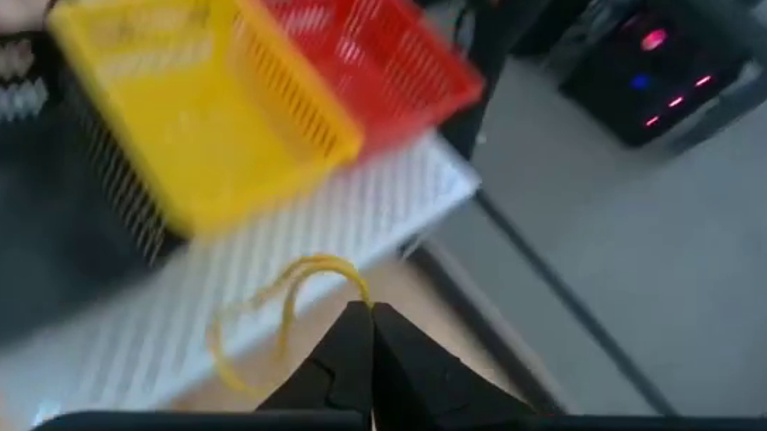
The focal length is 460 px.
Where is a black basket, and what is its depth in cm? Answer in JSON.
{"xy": [23, 223], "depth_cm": 24.3}
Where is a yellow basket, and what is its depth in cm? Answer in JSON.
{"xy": [233, 128], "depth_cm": 31.0}
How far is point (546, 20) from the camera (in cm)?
208.3
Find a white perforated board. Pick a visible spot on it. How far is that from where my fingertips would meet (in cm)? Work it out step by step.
Where the fingertips would meet: at (375, 322), depth ≈ 10.9 cm
White perforated board: at (120, 358), depth ≈ 22.6 cm
Forward = object depth - fingertip depth = 22.6 - 10.9 = 11.7 cm
Right of the fingertips ≈ -11.5 cm
Down from the fingertips ≈ 3.8 cm
Straight-line distance = sqrt(forward^2 + right^2 + down^2) = sqrt(11.7^2 + (-11.5)^2 + 3.8^2) = 16.8 cm
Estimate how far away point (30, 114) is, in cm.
27.2
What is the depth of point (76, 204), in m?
0.256
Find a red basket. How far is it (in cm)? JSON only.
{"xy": [402, 82], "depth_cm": 36.0}
